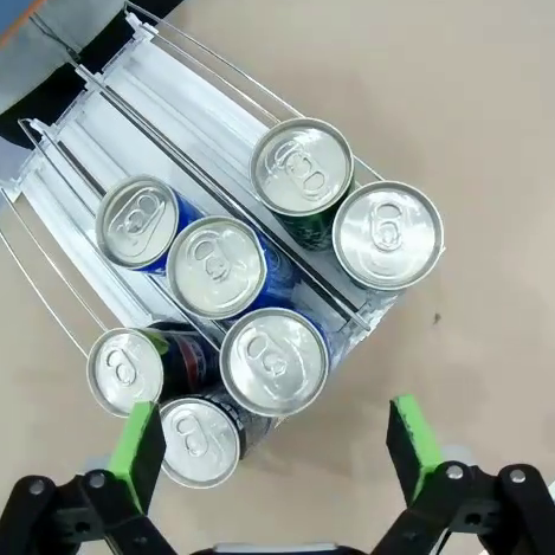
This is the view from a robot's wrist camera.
Pushing the rack at [162, 116] to the blue beverage can at [141, 217] moves it, in depth from the camera, closer
If the black-and-silver can at [388, 224] were picked up and set down at the blue beverage can at [141, 217], it would have traveled across the image to the left.
In this photo, the way the black-and-silver can at [388, 224] must go, left or right, to reach the green can at [302, 159] is left.
